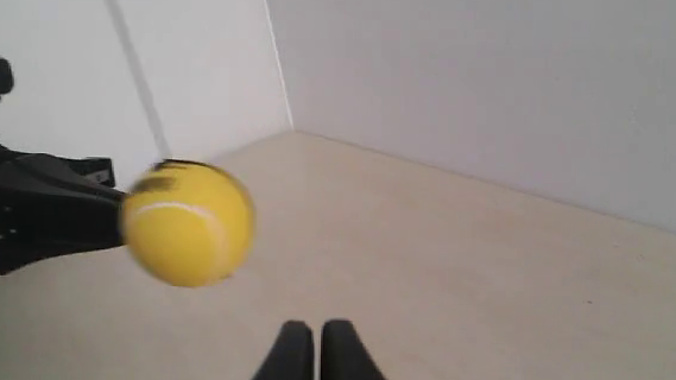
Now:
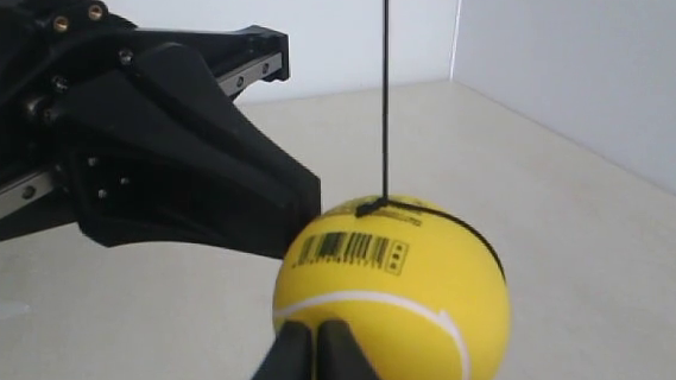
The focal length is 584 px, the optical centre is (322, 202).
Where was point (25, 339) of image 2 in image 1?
out of view
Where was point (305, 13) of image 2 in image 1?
[160, 108]
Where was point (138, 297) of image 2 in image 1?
out of view
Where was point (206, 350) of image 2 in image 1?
out of view
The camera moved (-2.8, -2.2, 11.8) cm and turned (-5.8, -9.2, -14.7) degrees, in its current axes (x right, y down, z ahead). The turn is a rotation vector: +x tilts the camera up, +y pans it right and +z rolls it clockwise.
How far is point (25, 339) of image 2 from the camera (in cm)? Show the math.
Match in image 1: out of view, so can't triangulate
Depth ≈ 39.9 cm
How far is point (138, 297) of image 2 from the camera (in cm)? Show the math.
Match in image 1: out of view, so can't triangulate
Depth ≈ 44.0 cm
